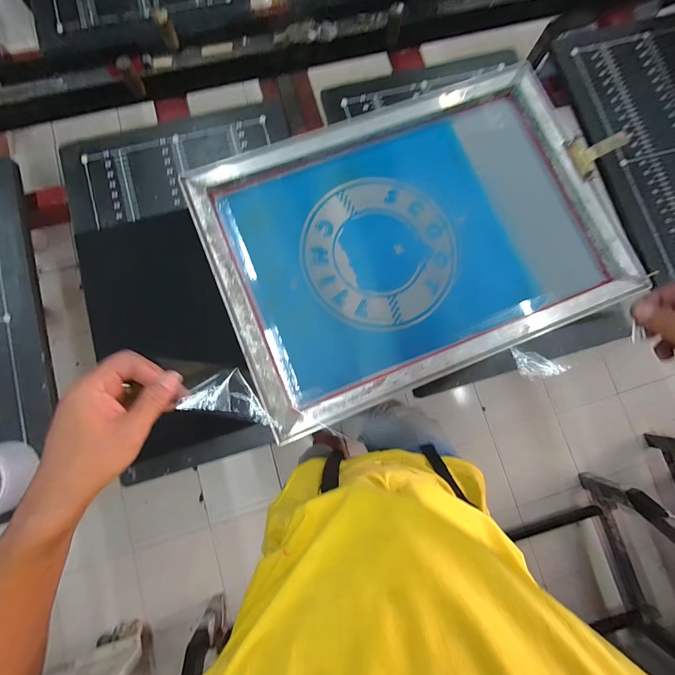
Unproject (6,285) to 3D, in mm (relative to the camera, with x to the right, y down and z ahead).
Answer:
(-553, -87, 521)

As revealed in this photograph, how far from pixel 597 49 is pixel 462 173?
0.431 meters

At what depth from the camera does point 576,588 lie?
1.358 m

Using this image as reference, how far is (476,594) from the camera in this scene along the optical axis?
206mm

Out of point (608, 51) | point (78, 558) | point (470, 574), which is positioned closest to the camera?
point (470, 574)

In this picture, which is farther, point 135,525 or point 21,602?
point 135,525

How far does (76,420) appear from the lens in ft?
0.742

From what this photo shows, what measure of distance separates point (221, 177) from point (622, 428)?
1.917 metres

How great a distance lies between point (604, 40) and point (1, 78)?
1160mm

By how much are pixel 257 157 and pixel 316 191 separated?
11.6cm

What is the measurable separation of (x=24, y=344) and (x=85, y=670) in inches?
55.40

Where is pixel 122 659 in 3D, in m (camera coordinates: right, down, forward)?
(-0.757, 1.133, 1.098)

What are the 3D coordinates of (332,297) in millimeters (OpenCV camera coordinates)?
(-9, -68, 524)

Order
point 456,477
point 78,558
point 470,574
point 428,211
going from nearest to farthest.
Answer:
point 470,574, point 456,477, point 428,211, point 78,558

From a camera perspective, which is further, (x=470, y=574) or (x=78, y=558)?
(x=78, y=558)

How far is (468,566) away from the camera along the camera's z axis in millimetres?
223

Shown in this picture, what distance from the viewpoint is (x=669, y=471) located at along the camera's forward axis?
1.359 m

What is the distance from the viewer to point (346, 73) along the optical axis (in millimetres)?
675

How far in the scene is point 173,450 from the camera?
18.66 inches

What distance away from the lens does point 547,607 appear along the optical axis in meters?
0.210

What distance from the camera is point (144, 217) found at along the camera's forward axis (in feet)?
1.768

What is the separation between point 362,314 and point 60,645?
187.4cm

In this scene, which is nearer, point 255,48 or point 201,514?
point 255,48
